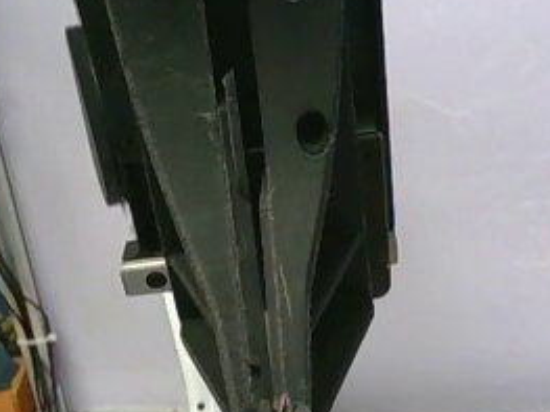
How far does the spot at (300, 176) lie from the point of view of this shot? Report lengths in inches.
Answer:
Approximately 7.0 inches
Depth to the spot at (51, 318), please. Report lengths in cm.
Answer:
Approximately 88.4 centimeters
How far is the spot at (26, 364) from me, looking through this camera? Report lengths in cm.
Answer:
Approximately 88.8 centimeters
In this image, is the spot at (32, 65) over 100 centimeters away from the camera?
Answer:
No
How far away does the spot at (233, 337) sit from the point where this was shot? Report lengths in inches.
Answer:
Approximately 6.7 inches
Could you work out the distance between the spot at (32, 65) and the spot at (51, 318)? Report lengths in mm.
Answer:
Approximately 268 millimeters
